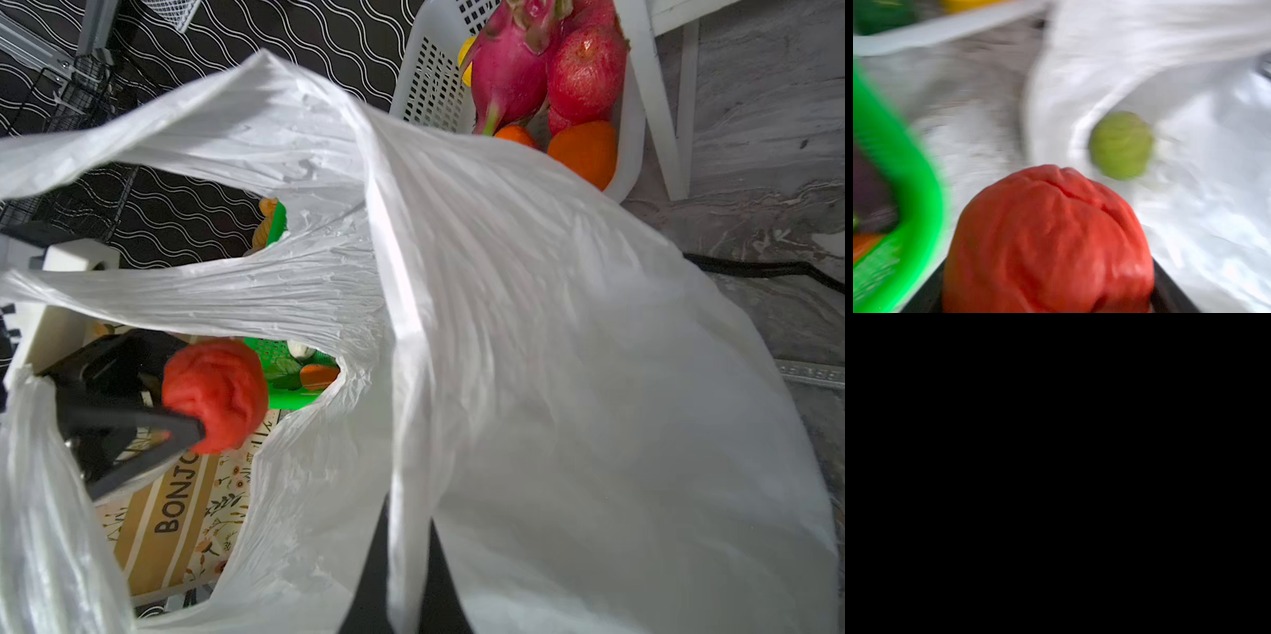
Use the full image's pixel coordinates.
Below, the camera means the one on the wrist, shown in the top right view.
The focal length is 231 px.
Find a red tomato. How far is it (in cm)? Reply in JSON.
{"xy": [1048, 243], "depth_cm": 6.3}
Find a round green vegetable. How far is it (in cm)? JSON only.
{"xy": [1121, 145], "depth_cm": 32.2}
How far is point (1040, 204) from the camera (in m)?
0.071
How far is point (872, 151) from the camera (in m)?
0.195
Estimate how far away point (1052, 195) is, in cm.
7.3
